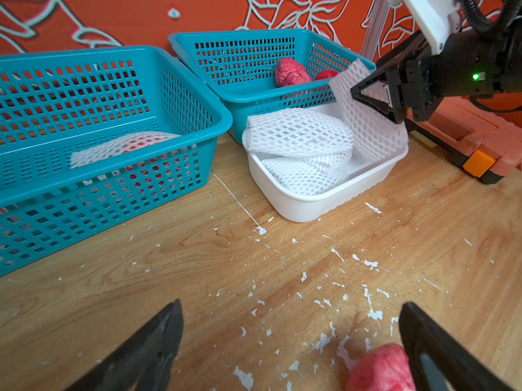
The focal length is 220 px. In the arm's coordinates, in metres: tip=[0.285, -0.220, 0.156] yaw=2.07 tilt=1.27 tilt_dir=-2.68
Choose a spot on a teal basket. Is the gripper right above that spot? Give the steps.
Teal basket: pixel (57, 102)
Where the gripper would land: (273, 371)
Error right in the image ≈ -0.326 m
Error up in the image ≈ 0.270 m
Image right, in the arm's axes = (cos(yaw), sin(yaw)) = (cos(2.07), sin(2.07)) = (-0.479, 0.878)
Image up, in the arm's axes = (-sin(yaw), cos(yaw)) = (-0.878, -0.479)
Move = error right × image right + error up × image up = -0.326 × (-0.479, 0.878) + 0.270 × (-0.878, -0.479) = (-0.081, -0.416) m
Goal = tip + move = (0.285, -0.220) + (-0.081, -0.416) = (0.204, -0.636) m
Length of the move = √((-0.081)² + (-0.416)²) = 0.424 m
Lined up (within 0.02 m)? 0.424 ≥ 0.02, so no
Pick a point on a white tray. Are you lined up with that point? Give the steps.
White tray: pixel (299, 208)
Where the gripper would land: (273, 371)
Error right in the image ≈ 0.020 m
Error up in the image ≈ 0.141 m
Image right, in the arm's axes = (cos(yaw), sin(yaw)) = (cos(2.07), sin(2.07)) = (-0.479, 0.878)
Image up, in the arm's axes = (-sin(yaw), cos(yaw)) = (-0.878, -0.479)
Move = error right × image right + error up × image up = 0.020 × (-0.479, 0.878) + 0.141 × (-0.878, -0.479) = (-0.133, -0.050) m
Goal = tip + move = (0.285, -0.220) + (-0.133, -0.050) = (0.152, -0.270) m
Length of the move = √((-0.133)² + (-0.050)²) = 0.142 m
Lined up (within 0.02 m)? 0.142 ≥ 0.02, so no
